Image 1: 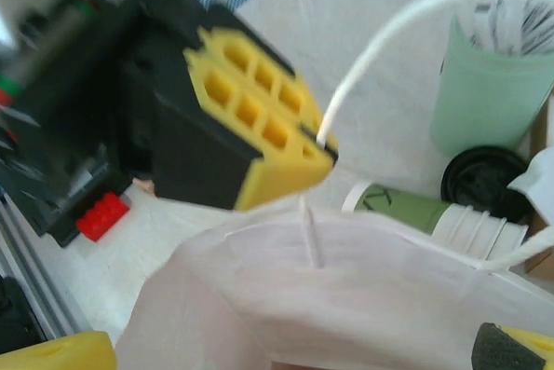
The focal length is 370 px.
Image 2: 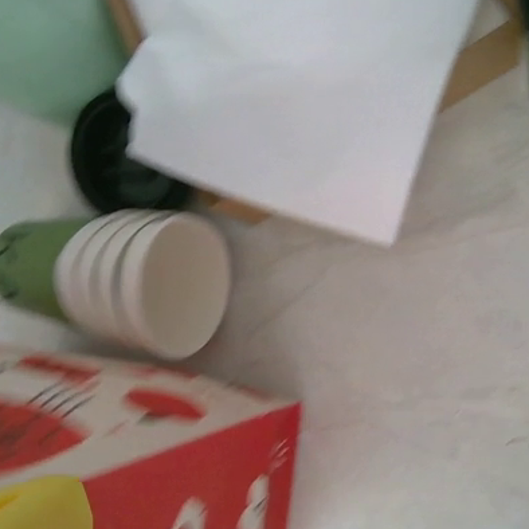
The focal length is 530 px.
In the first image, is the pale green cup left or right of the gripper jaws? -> Right
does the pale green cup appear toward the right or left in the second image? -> Left
